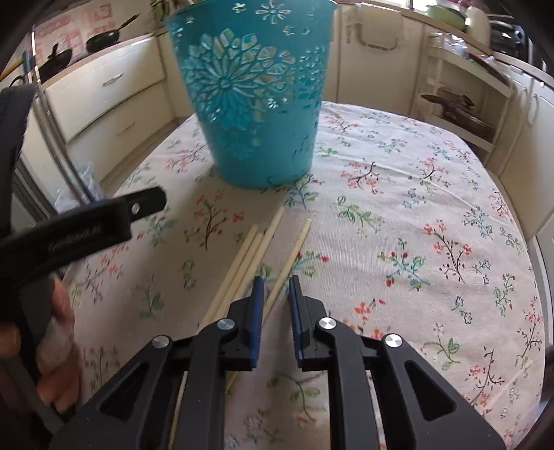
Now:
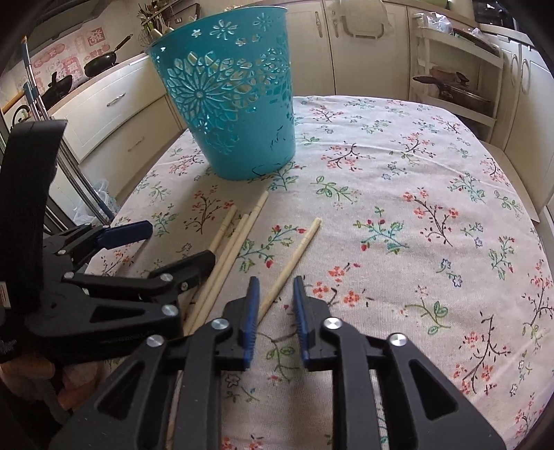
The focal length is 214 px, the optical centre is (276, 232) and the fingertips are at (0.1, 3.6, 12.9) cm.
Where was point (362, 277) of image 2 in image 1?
[386, 315]
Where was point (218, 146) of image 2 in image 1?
[234, 148]
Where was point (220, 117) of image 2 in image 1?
[244, 115]
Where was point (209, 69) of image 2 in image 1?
[244, 55]
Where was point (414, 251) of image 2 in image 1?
[434, 289]
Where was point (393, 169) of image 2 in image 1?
[413, 197]
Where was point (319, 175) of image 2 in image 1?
[340, 195]
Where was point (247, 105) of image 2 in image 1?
[278, 106]
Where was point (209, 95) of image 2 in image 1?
[236, 87]
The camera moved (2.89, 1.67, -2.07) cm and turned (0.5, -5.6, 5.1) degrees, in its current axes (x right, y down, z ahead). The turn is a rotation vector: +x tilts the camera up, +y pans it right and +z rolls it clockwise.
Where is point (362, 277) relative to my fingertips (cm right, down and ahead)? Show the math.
Same point in image 1: (386, 315)
Lens distortion: too large to triangulate
Estimated depth: about 12.3 cm
Right of the camera: about 5.3 cm
Down from the camera: about 2.8 cm
Offset = (right, down, depth) - fingertips = (5.3, 2.8, 12.3) - (0.1, 3.6, 12.9) = (5.2, -0.8, -0.6) cm
Between the fingers? no
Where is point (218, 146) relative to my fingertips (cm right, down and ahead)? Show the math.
Same point in image 1: (234, 148)
Lens distortion: too large to triangulate
Estimated depth: about 17.5 cm
Right of the camera: about -5.2 cm
Down from the camera: about -7.6 cm
Offset = (right, down, depth) - fingertips = (-5.2, -7.6, 17.5) - (0.1, 3.6, 12.9) = (-5.3, -11.2, 4.6) cm
Between the fingers? no
